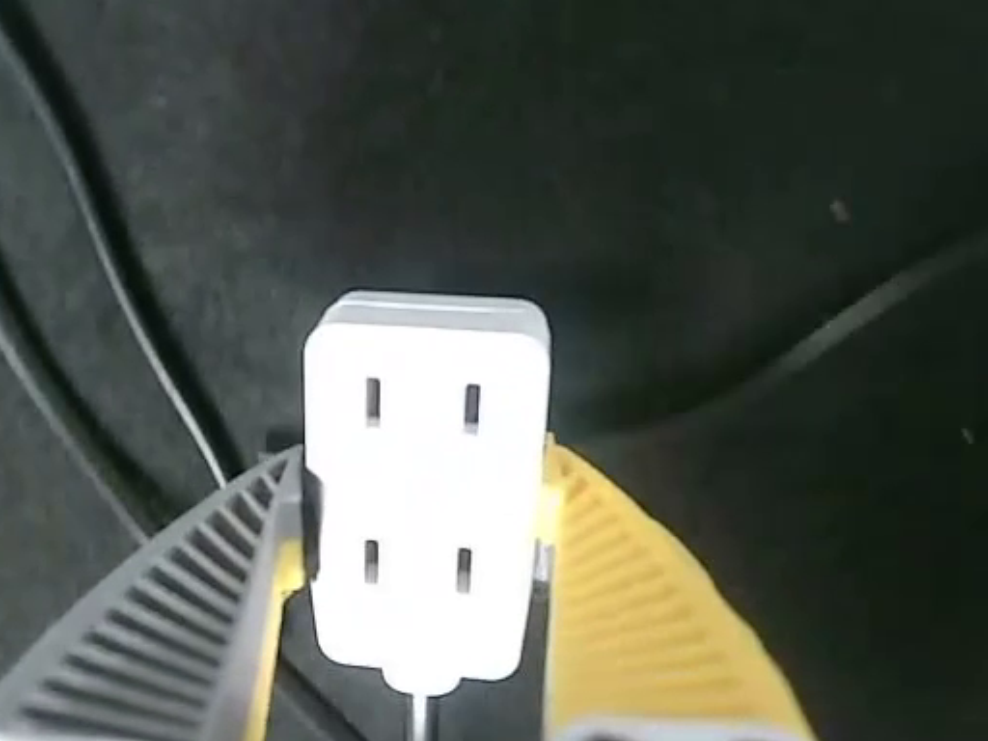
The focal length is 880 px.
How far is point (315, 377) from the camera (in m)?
0.110
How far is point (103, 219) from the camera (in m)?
0.131
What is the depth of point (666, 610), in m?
0.091
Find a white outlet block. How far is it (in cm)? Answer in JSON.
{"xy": [429, 388], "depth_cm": 10.8}
